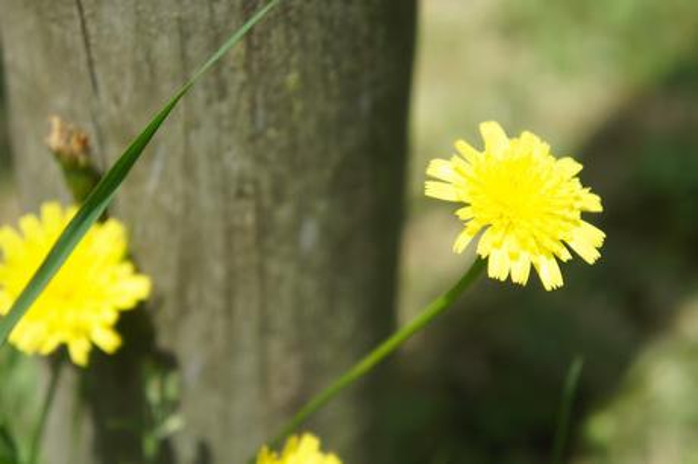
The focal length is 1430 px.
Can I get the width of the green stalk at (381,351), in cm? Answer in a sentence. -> The real width of the green stalk at (381,351) is roughly 0.2 cm.
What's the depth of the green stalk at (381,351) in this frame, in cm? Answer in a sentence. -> In camera coordinates, the green stalk at (381,351) has a depth of 22.2 cm.
